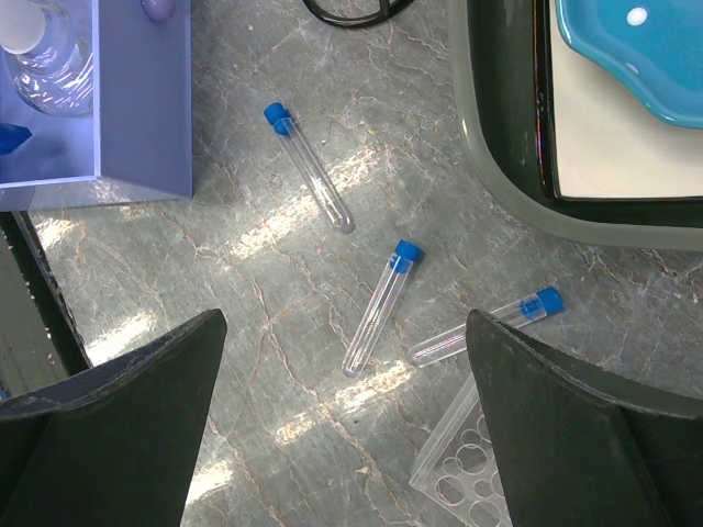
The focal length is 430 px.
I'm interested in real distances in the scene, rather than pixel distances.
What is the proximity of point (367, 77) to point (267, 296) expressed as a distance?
0.480 ft

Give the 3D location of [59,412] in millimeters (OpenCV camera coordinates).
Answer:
(-46, 23, 67)

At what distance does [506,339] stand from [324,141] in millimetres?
184

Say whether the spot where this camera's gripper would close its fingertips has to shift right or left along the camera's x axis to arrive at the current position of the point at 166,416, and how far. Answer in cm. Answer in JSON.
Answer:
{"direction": "left", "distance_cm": 4.2}

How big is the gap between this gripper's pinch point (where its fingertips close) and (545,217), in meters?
0.091

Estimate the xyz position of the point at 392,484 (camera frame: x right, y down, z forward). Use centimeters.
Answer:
(2.5, 12.7, 24.7)

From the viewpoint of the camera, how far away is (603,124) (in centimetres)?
18.9

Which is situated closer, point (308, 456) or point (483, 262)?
point (483, 262)

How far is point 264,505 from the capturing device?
268 millimetres

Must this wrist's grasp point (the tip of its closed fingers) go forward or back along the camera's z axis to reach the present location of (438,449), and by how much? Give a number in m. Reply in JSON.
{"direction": "forward", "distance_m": 0.059}

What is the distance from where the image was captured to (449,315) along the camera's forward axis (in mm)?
240

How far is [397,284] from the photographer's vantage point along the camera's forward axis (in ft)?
0.809

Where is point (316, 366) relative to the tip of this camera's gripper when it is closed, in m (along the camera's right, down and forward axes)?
(-0.018, 0.041, 0.111)

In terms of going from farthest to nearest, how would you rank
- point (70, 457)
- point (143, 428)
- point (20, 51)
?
point (20, 51) → point (143, 428) → point (70, 457)

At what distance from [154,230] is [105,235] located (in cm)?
4.1

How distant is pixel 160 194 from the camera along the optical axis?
0.270 m

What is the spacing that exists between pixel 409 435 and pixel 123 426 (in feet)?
0.628

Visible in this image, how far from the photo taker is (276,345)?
0.877ft

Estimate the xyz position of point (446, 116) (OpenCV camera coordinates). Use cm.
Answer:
(5.5, -8.3, 24.2)

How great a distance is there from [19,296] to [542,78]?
380 mm

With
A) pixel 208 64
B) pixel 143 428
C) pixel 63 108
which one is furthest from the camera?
pixel 208 64

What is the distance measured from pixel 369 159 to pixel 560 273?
123 millimetres

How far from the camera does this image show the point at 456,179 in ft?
0.788

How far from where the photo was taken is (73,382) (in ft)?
0.286

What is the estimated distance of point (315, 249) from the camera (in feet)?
0.858

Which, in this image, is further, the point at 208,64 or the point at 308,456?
the point at 208,64

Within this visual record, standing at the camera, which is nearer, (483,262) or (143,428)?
(143,428)
